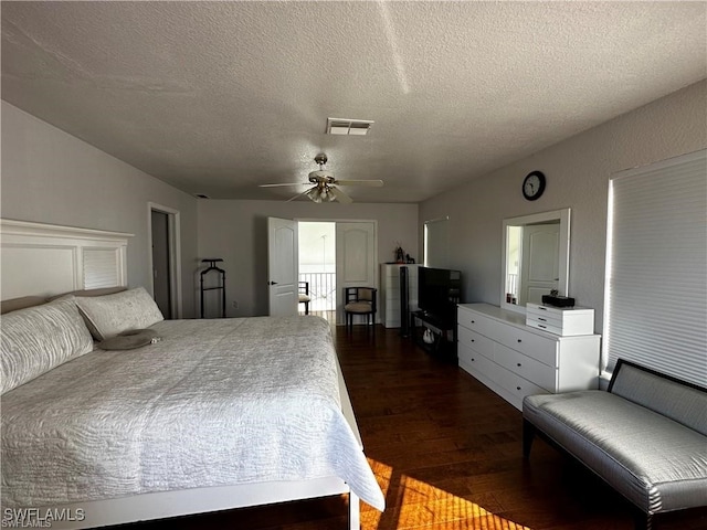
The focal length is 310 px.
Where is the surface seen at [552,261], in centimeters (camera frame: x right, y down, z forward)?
(186, -4, 289)

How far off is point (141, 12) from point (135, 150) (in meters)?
2.05

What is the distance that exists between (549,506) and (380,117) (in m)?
2.57

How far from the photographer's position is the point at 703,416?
1.65m

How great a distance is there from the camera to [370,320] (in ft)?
20.0

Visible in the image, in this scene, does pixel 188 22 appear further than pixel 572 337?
No

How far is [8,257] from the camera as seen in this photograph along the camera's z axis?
6.33 ft

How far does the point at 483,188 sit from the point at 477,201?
20 centimetres

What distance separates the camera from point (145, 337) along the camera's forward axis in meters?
2.22

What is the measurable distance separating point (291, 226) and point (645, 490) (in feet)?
16.3

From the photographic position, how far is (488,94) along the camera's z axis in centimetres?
186

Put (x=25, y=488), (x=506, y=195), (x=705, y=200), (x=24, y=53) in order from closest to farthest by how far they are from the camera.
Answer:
(x=25, y=488), (x=24, y=53), (x=705, y=200), (x=506, y=195)

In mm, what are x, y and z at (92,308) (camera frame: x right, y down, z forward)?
(-1905, 318, 2256)

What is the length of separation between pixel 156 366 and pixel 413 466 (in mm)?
1710

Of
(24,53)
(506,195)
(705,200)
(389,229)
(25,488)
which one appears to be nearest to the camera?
(25,488)

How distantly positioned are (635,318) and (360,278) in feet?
14.3

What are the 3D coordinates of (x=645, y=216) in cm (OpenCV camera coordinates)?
(193, -32, 204)

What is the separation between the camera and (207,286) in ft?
18.1

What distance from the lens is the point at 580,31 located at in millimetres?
1341

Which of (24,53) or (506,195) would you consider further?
(506,195)

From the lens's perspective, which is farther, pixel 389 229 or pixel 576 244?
pixel 389 229

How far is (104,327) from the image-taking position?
2.25 m

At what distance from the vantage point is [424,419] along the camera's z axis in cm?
258
